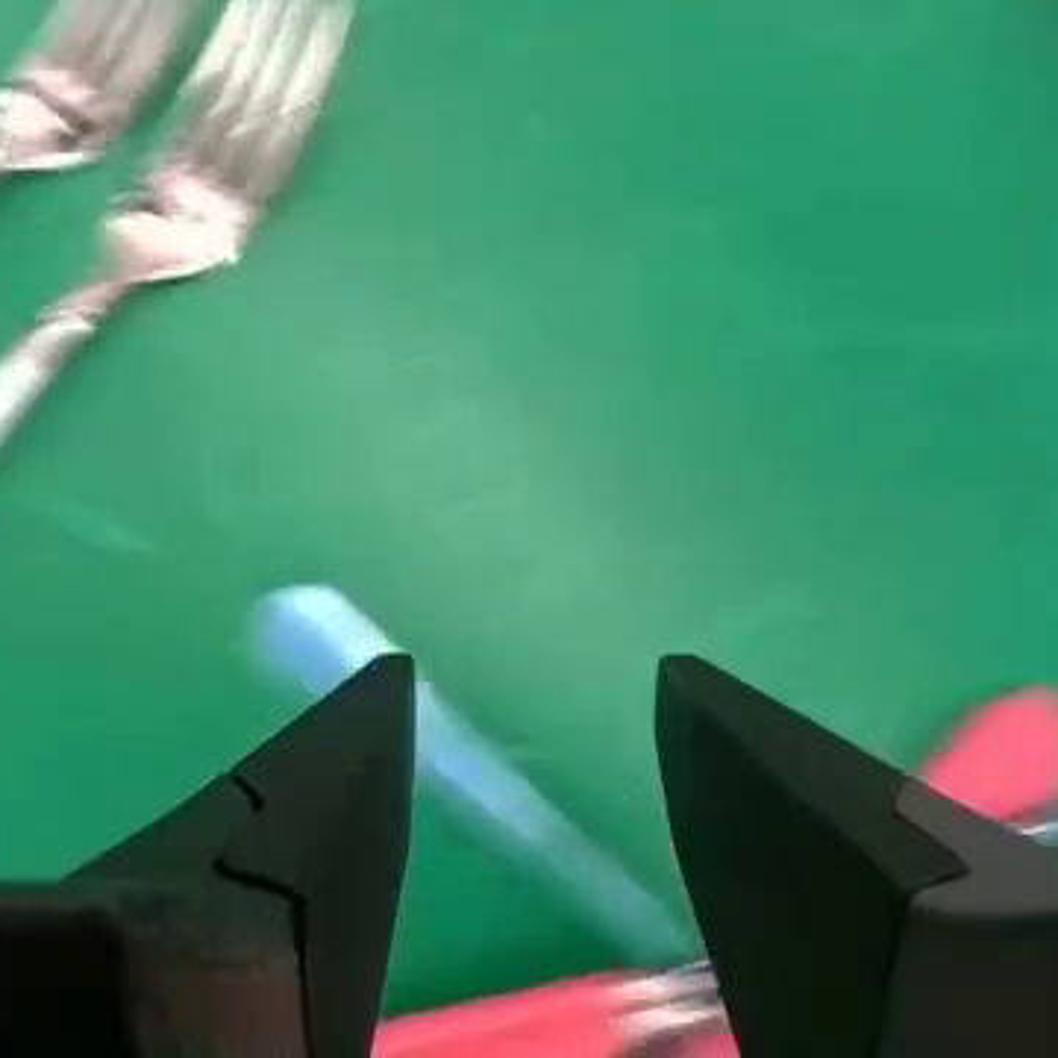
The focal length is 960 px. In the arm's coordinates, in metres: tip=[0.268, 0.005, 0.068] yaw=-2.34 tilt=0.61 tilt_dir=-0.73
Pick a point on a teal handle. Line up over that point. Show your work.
Teal handle: pixel (321, 633)
Spot straight below the gripper: (515, 726)
Error right in the picture ~ -0.038 m
Error up in the picture ~ 0.018 m
Picture right, in the arm's axes = (cos(yaw), sin(yaw)) = (cos(-2.34), sin(-2.34)) = (-0.696, -0.718)
Picture up, in the arm's axes = (-sin(yaw), cos(yaw)) = (0.718, -0.696)
Move = error right * picture right + error up * picture up = -0.038 * (-0.696, -0.718) + 0.018 * (0.718, -0.696) = (0.039, 0.015) m
Goal = tip + move = (0.268, 0.005) + (0.039, 0.015) = (0.307, 0.020) m
Distance to move = sqrt(0.039**2 + 0.015**2) = 0.042 m
Lined up before moving (within 0.02 m)? 0.042 >= 0.02, so no
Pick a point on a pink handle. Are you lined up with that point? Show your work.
Pink handle: pixel (1009, 747)
Spot straight below the gripper: (515, 726)
Error right in the picture ~ 0.091 m
Error up in the picture ~ -0.004 m
Picture right, in the arm's axes = (cos(yaw), sin(yaw)) = (cos(-2.34), sin(-2.34)) = (-0.696, -0.718)
Picture up, in the arm's axes = (-sin(yaw), cos(yaw)) = (0.718, -0.696)
Move = error right * picture right + error up * picture up = 0.091 * (-0.696, -0.718) + (-0.004) * (0.718, -0.696) = (-0.066, -0.063) m
Goal = tip + move = (0.268, 0.005) + (-0.066, -0.063) = (0.202, -0.058) m
Distance to move = sqrt((-0.066)**2 + (-0.063)**2) = 0.091 m
Lined up (within 0.02 m)? 0.091 >= 0.02, so no
